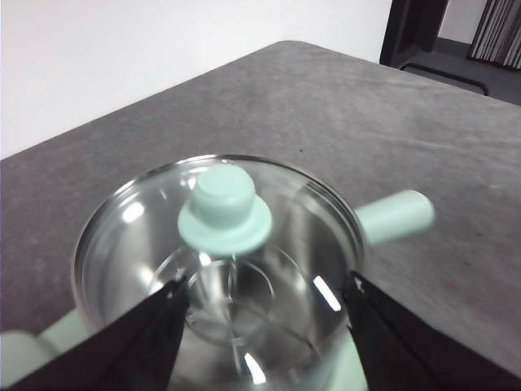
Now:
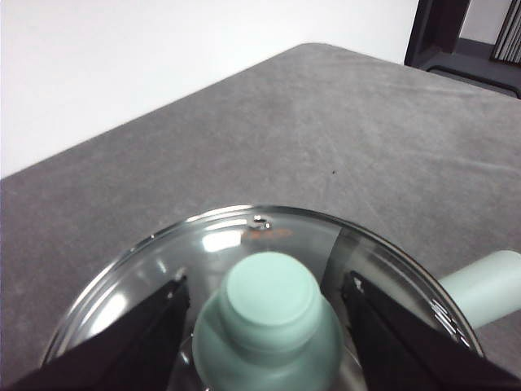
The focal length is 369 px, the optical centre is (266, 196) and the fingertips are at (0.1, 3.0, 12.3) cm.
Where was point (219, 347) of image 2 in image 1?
[195, 222]
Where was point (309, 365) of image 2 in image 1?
[249, 230]
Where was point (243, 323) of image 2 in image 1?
[207, 197]
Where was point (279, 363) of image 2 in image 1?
[230, 224]
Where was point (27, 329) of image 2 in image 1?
[43, 269]
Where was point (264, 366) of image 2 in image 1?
[221, 228]
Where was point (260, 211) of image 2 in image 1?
[227, 158]
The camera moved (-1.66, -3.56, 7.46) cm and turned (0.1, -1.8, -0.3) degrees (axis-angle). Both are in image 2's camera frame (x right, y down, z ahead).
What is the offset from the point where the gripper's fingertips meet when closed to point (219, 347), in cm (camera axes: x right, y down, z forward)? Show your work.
Match in image 1: (195, 222)
Lens distortion: small
With the camera's turn undone = (195, 222) rotated by (-0.1, 1.8, 0.3) degrees = (207, 222)
Disparity in y = 222 − 347 = -125 px
Pixels from centre = 222 − 196 = 26 px
Depth = (focal length × move down − pixels from centre × move ahead) / disparity = (369 × (-3.56) − 26 × 7.46) / (-125) = (-1313.64 − 193.96) / (-125) = -1507.6 / (-125) = 12.1 cm
Right of the camera = (x − centre x) × depth / focal length = (219 − 266) × 12.1 / 369 = -1.5 cm
Down from the camera = (y − centre y) × depth / focal length = (347 − 196) × 12.1 / 369 = 5.0 cm
Offset = (right, down, depth) − fingertips = (-1.5, 5.0, 12.1) − (0.1, 3.0, 12.3) = (-1.6, 2.0, -0.2) cm
Would the fingertips close on that exact spot? maybe
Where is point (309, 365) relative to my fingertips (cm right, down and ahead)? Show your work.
Match in image 1: (249, 230)
Lens distortion: small
With the camera's turn undone = (249, 230) rotated by (-0.1, 1.8, 0.3) degrees = (260, 231)
Disparity in y = 231 − 365 = -134 px
Pixels from centre = 231 − 196 = 35 px
Depth = (focal length × move down − pixels from centre × move ahead) / disparity = (369 × (-3.56) − 35 × 7.46) / (-134) = (-1313.64 − 261.1) / (-134) = -1574.74 / (-134) = 11.8 cm
Right of the camera = (x − centre x) × depth / focal length = (309 − 266) × 11.8 / 369 = 1.4 cm
Down from the camera = (y − centre y) × depth / focal length = (365 − 196) × 11.8 / 369 = 5.4 cm
Offset = (right, down, depth) − fingertips = (1.4, 5.4, 11.8) − (0.1, 3.0, 12.3) = (1.3, 2.4, -0.5) cm
Would the fingertips close on that exact spot? no
